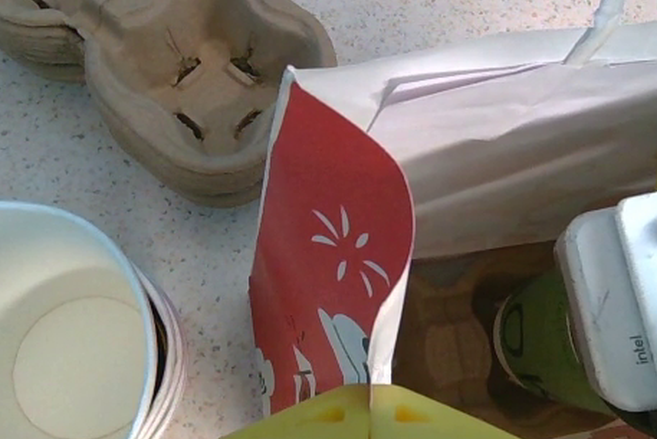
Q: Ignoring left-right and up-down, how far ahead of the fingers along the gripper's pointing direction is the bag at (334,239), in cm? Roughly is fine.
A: 2
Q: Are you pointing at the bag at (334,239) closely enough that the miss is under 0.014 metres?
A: no
